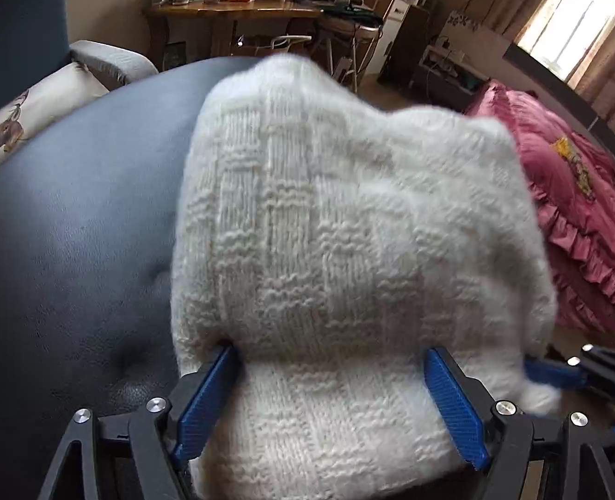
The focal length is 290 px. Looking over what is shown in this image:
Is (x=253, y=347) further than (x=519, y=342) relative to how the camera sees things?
No

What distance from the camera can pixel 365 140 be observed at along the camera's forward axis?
0.136 meters

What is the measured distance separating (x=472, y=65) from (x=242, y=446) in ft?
8.315

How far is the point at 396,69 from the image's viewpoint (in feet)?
5.950

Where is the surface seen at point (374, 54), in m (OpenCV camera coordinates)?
(0.408, -1.302, 1.523)

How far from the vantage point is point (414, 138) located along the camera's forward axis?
0.147 metres

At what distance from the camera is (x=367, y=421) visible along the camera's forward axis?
3.82 inches

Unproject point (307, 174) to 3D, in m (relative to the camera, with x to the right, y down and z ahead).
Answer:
(0.000, -0.032, 0.118)

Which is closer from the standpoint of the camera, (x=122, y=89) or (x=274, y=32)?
(x=122, y=89)

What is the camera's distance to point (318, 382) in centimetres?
10.5

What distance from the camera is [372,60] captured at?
1.558 meters

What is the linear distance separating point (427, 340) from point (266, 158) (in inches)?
4.19

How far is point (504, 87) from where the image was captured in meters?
1.366

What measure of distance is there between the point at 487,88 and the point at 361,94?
838mm

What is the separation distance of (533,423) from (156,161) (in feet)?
0.974

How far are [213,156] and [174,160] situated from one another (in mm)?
142

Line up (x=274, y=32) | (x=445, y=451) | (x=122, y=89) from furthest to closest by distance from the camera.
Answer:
(x=274, y=32)
(x=122, y=89)
(x=445, y=451)

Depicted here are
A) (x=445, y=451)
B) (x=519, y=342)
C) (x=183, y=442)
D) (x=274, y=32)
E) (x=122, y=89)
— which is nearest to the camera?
(x=183, y=442)

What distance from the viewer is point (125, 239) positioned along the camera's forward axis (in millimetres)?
175

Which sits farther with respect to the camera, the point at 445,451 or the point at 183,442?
the point at 445,451

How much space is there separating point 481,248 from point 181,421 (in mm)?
150

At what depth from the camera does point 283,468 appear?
8.4 cm

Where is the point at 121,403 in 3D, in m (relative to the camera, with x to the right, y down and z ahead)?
(-0.106, 0.082, 0.116)
